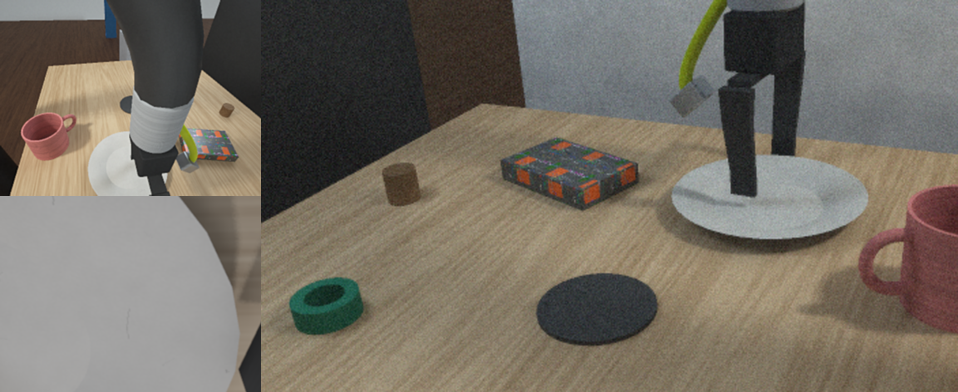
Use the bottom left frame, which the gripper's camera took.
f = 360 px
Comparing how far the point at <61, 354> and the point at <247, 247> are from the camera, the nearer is the point at <247, 247>.
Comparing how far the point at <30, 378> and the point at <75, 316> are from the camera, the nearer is the point at <75, 316>.
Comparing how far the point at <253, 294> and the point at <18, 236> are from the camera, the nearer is the point at <18, 236>.
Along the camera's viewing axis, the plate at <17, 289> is 92 mm out.
